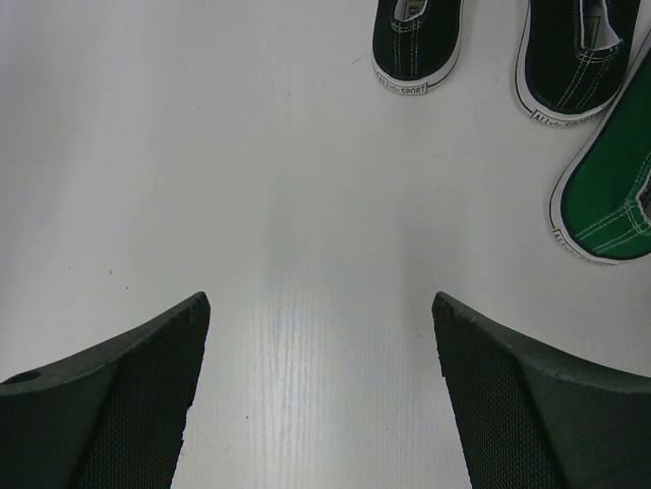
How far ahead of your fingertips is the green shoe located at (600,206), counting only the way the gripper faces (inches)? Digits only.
2.8
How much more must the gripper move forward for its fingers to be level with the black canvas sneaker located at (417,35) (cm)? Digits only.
17.8
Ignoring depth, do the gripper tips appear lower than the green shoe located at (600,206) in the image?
yes
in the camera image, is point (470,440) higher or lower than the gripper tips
lower
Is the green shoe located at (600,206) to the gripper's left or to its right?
right
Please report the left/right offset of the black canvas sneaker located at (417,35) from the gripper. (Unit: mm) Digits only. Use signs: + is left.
-62
